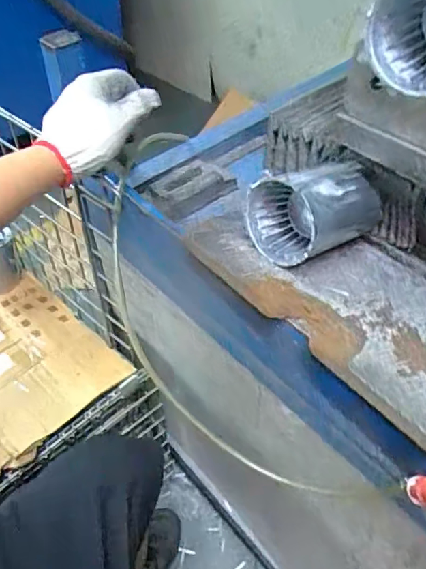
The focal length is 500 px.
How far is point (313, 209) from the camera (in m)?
0.497
